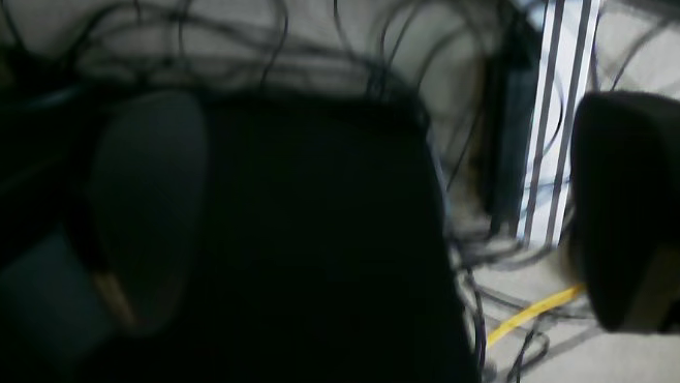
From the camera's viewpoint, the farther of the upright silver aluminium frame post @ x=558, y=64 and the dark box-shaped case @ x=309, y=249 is the upright silver aluminium frame post.
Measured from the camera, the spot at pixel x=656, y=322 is 8 cm away.
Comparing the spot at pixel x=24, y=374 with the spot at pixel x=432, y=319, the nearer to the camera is the spot at pixel x=24, y=374.
